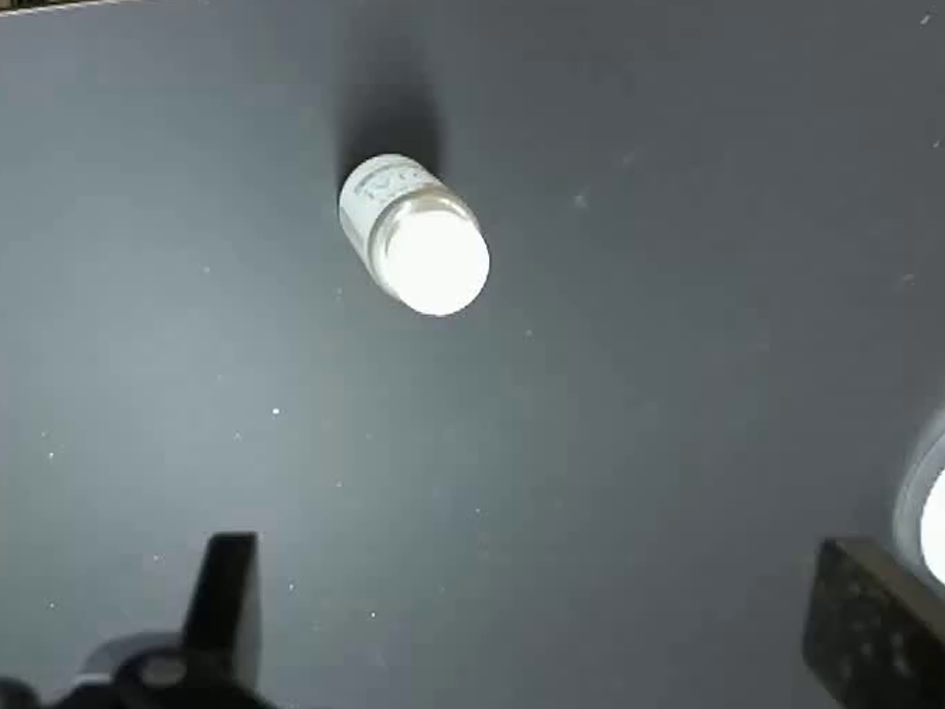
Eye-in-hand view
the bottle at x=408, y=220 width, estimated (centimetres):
4.8
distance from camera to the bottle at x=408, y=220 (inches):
16.6
